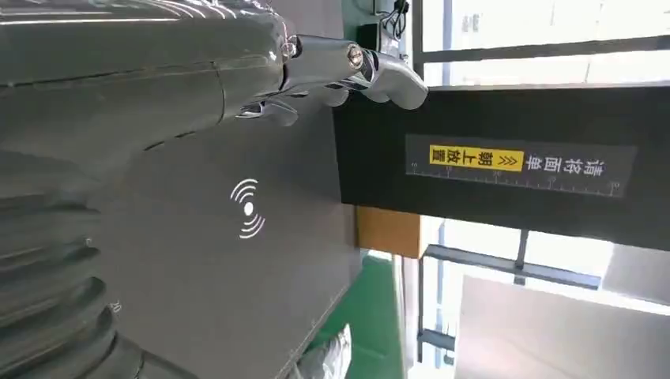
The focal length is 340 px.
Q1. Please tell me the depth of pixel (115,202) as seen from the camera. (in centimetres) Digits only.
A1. 18.8

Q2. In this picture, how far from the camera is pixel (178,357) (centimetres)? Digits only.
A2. 23.7

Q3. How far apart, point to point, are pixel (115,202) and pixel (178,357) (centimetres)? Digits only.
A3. 12.0

